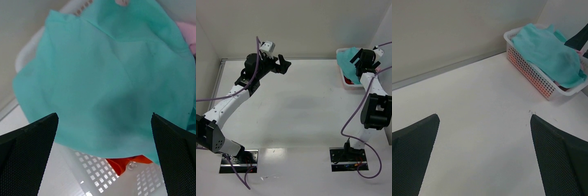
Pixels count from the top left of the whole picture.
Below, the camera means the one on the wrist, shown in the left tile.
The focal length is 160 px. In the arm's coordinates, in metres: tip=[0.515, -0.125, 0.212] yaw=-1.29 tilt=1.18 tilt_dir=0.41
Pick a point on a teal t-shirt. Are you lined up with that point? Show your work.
Teal t-shirt: pixel (110, 81)
Where the gripper would land if lowered straight down: (119, 124)
Error right in the image: about -0.006 m
Error up in the image: about 0.051 m
Image right, in the arm's axes = (cos(yaw), sin(yaw)) = (cos(-1.29), sin(-1.29)) = (0.277, -0.961)
Image up, in the arm's axes = (-sin(yaw), cos(yaw)) = (0.961, 0.277)
Move = error right * image right + error up * image up = -0.006 * (0.277, -0.961) + 0.051 * (0.961, 0.277) = (0.047, 0.020) m
New position = tip + move = (0.515, -0.125) + (0.047, 0.020) = (0.562, -0.105) m
Distance to move = sqrt(0.047^2 + 0.020^2) = 0.051 m
Lined up (within 0.02 m)? 0.051 >= 0.02, so no
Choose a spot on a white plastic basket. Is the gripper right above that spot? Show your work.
White plastic basket: pixel (94, 173)
Where the gripper would land if lowered straight down: (119, 124)
Error right in the image: about -0.055 m
Error up in the image: about -0.067 m
Image right, in the arm's axes = (cos(yaw), sin(yaw)) = (cos(-1.29), sin(-1.29)) = (0.277, -0.961)
Image up, in the arm's axes = (-sin(yaw), cos(yaw)) = (0.961, 0.277)
Move = error right * image right + error up * image up = -0.055 * (0.277, -0.961) + (-0.067) * (0.961, 0.277) = (-0.080, 0.034) m
New position = tip + move = (0.515, -0.125) + (-0.080, 0.034) = (0.435, -0.091) m
Distance to move = sqrt((-0.080)^2 + 0.034^2) = 0.087 m
Lined up (within 0.02 m)? 0.087 >= 0.02, so no
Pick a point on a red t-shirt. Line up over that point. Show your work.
Red t-shirt: pixel (123, 164)
Where the gripper would land if lowered straight down: (119, 124)
Error right in the image: about -0.020 m (as if seen from straight overhead; perspective puts the point's pixel right of the landing spot)
Error up in the image: about -0.057 m
Image right, in the arm's axes = (cos(yaw), sin(yaw)) = (cos(-1.29), sin(-1.29)) = (0.277, -0.961)
Image up, in the arm's axes = (-sin(yaw), cos(yaw)) = (0.961, 0.277)
Move = error right * image right + error up * image up = -0.020 * (0.277, -0.961) + (-0.057) * (0.961, 0.277) = (-0.060, 0.003) m
New position = tip + move = (0.515, -0.125) + (-0.060, 0.003) = (0.455, -0.122) m
Distance to move = sqrt((-0.060)^2 + 0.003^2) = 0.060 m
Lined up to begin with (within 0.02 m)? 0.060 >= 0.02, so no
